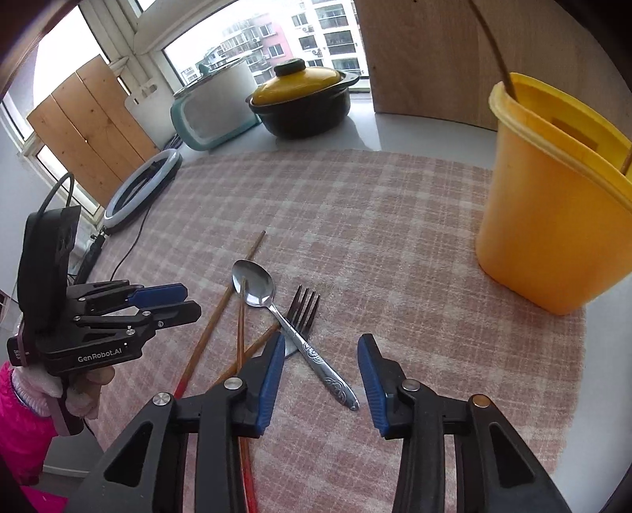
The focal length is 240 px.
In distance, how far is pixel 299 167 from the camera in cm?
29.7

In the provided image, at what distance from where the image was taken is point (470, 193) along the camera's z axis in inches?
8.27

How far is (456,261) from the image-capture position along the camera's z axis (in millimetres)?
183

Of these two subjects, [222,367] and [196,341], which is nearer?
[222,367]

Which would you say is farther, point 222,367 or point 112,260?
point 112,260

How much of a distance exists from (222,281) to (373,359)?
0.192m

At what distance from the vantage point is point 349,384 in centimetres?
16.2

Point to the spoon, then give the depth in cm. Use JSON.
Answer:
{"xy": [276, 311], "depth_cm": 20.4}

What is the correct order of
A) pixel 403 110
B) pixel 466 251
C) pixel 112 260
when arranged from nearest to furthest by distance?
1. pixel 466 251
2. pixel 403 110
3. pixel 112 260

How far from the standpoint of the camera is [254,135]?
40.0 centimetres

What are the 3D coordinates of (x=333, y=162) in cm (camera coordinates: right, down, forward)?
(2.0, -14.1, 28.4)

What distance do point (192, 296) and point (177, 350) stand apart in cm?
6.3

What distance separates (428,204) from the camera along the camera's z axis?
217mm

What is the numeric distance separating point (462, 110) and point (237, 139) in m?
0.411

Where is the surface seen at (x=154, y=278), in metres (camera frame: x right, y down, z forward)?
(-0.225, 0.006, 0.279)

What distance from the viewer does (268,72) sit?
449 mm

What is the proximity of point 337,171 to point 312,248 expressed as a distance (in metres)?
0.112

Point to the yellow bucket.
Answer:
(553, 220)

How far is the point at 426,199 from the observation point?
0.725 feet
